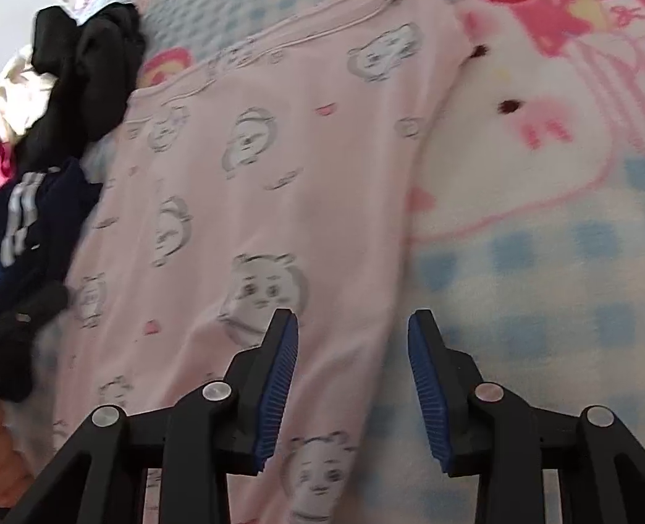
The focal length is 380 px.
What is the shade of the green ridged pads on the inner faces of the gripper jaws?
The pads are blue, not green.

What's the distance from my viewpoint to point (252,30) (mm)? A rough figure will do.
254mm

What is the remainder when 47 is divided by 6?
The remainder is 5.

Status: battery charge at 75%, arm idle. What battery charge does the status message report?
75%

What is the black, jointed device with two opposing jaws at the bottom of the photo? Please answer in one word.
Gripper

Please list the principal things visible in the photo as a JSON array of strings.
["pink garment with cartoon faces", "checked bedding with a cartoon character", "pile of dark clothing", "crumpled cream fabric", "two black gripper jaws"]

